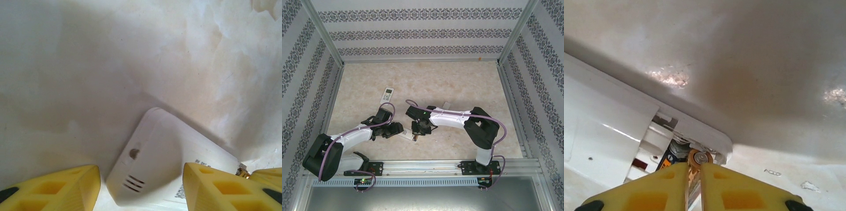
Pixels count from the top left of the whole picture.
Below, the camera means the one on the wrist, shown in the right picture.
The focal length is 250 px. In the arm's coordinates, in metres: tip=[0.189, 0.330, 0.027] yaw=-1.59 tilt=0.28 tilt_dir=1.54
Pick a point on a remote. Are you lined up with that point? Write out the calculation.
Remote: at (574, 110)
Where the gripper would land: (698, 163)
Offset right in the image ≈ -0.049 m
Offset up in the image ≈ 0.020 m
Image right, in the arm's axes = (cos(yaw), sin(yaw)) = (cos(-1.59), sin(-1.59)) = (-0.019, -1.000)
Image up, in the arm's axes = (-sin(yaw), cos(yaw)) = (1.000, -0.019)
Move = offset right × image right + offset up × image up = -0.049 × (-0.019, -1.000) + 0.020 × (1.000, -0.019) = (0.021, 0.049) m
Goal = tip + move = (0.189, 0.330) + (0.021, 0.049) = (0.210, 0.379) m
Distance to move = √(0.021² + 0.049²) = 0.053 m
Lined up (within 0.02 m)? 0.053 ≥ 0.02, so no
